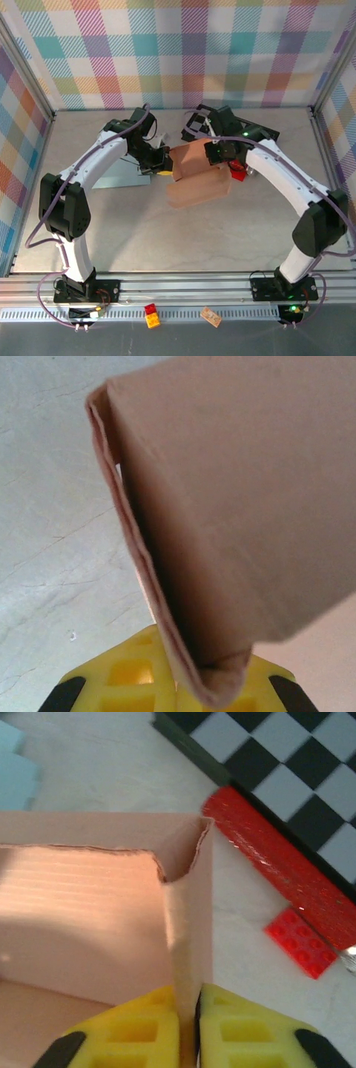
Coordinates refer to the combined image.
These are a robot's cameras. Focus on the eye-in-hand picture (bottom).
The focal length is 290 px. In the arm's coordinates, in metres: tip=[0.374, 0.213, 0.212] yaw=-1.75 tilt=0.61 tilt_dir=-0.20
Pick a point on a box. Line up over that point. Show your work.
Box: at (77, 913)
Spot straight below the gripper: (184, 960)
Error right in the image ~ -0.052 m
Error up in the image ~ 0.032 m
Image right, in the arm's axes = (cos(yaw), sin(yaw)) = (cos(-1.75), sin(-1.75)) = (-0.178, -0.984)
Image up, in the arm's axes = (-sin(yaw), cos(yaw)) = (0.984, -0.178)
Move = error right * image right + error up * image up = -0.052 * (-0.178, -0.984) + 0.032 * (0.984, -0.178) = (0.041, 0.045) m
Goal = tip + move = (0.374, 0.213) + (0.041, 0.045) = (0.415, 0.258) m
Distance to move = sqrt(0.041**2 + 0.045**2) = 0.061 m
Lined up before moving (within 0.02 m)? 0.061 >= 0.02, so no
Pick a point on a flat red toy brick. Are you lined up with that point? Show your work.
Flat red toy brick: at (299, 942)
Spot straight below the gripper: (184, 960)
Error right in the image ~ 0.106 m
Error up in the image ~ 0.014 m
Image right, in the arm's axes = (cos(yaw), sin(yaw)) = (cos(-1.75), sin(-1.75)) = (-0.178, -0.984)
Image up, in the arm's axes = (-sin(yaw), cos(yaw)) = (0.984, -0.178)
Move = error right * image right + error up * image up = 0.106 * (-0.178, -0.984) + 0.014 * (0.984, -0.178) = (-0.005, -0.107) m
Goal = tip + move = (0.374, 0.213) + (-0.005, -0.107) = (0.369, 0.106) m
Distance to move = sqrt((-0.005)**2 + (-0.107)**2) = 0.107 m
Lined up (within 0.02 m)? 0.107 >= 0.02, so no
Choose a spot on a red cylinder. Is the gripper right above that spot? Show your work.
Red cylinder: at (284, 886)
Spot straight below the gripper: (184, 960)
Error right in the image ~ 0.091 m
Error up in the image ~ 0.065 m
Image right, in the arm's axes = (cos(yaw), sin(yaw)) = (cos(-1.75), sin(-1.75)) = (-0.178, -0.984)
Image up, in the arm's axes = (-sin(yaw), cos(yaw)) = (0.984, -0.178)
Move = error right * image right + error up * image up = 0.091 * (-0.178, -0.984) + 0.065 * (0.984, -0.178) = (0.048, -0.101) m
Goal = tip + move = (0.374, 0.213) + (0.048, -0.101) = (0.422, 0.112) m
Distance to move = sqrt(0.048**2 + (-0.101)**2) = 0.112 m
Lined up (within 0.02 m)? 0.112 >= 0.02, so no
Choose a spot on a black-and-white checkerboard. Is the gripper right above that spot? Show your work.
Black-and-white checkerboard: at (336, 779)
Spot straight below the gripper: (184, 960)
Error right in the image ~ 0.140 m
Error up in the image ~ 0.162 m
Image right, in the arm's axes = (cos(yaw), sin(yaw)) = (cos(-1.75), sin(-1.75)) = (-0.178, -0.984)
Image up, in the arm's axes = (-sin(yaw), cos(yaw)) = (0.984, -0.178)
Move = error right * image right + error up * image up = 0.140 * (-0.178, -0.984) + 0.162 * (0.984, -0.178) = (0.134, -0.167) m
Goal = tip + move = (0.374, 0.213) + (0.134, -0.167) = (0.508, 0.046) m
Distance to move = sqrt(0.134**2 + (-0.167)**2) = 0.214 m
Lined up (within 0.02 m)? 0.214 >= 0.02, so no
